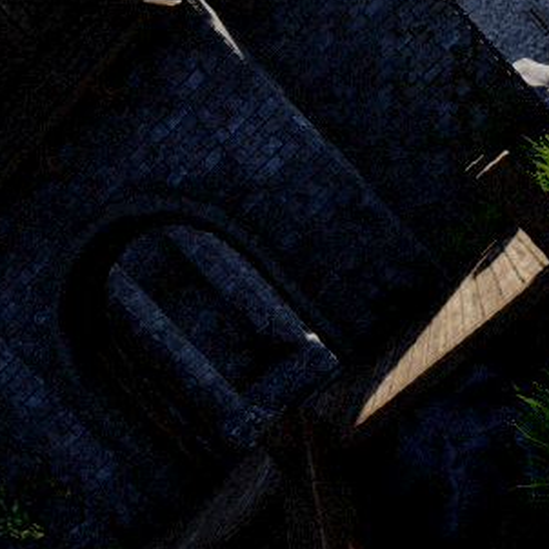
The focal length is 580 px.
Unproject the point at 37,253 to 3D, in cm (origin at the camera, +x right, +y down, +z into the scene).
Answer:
(-329, -32, 896)

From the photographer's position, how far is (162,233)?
58.4 ft

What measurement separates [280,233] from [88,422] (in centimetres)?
418

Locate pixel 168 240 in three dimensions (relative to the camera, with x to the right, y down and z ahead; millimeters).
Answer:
(-2983, -1026, 17785)

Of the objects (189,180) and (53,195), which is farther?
(53,195)

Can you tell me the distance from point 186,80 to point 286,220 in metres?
2.21

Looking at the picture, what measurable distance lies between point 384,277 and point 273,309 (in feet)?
31.8

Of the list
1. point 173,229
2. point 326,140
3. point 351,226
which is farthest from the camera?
point 173,229

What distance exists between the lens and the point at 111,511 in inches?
371

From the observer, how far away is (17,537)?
45.2 feet

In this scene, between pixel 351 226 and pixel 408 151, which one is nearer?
pixel 351 226

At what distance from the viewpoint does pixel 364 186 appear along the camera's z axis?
776 cm

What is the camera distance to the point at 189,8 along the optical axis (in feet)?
24.8

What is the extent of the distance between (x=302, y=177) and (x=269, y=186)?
0.46 m

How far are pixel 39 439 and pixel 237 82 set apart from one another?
240 inches

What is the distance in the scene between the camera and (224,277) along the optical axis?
1718cm

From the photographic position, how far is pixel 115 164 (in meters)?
8.34

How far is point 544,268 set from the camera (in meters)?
4.56

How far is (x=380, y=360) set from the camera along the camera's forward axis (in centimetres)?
689

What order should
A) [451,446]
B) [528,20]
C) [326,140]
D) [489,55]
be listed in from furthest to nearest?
[528,20] > [489,55] > [326,140] > [451,446]

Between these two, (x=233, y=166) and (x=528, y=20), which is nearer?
(x=233, y=166)

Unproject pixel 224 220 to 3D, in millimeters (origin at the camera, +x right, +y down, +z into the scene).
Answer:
(-602, -714, 7768)

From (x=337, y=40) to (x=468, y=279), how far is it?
17.6 feet
